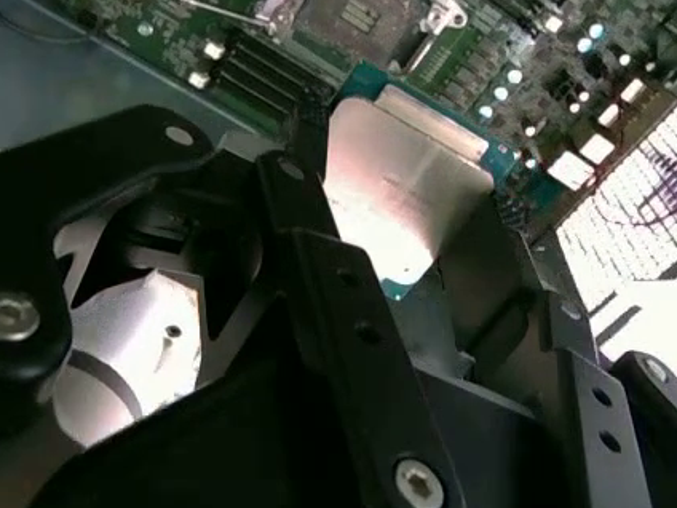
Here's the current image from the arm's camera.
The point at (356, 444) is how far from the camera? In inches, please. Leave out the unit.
2.5
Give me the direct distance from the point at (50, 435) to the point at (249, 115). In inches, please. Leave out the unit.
13.2
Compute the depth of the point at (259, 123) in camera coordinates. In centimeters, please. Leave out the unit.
38.7
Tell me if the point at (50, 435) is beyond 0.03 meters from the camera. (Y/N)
Y
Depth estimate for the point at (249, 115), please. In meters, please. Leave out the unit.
0.384
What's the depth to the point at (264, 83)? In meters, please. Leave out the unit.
0.371
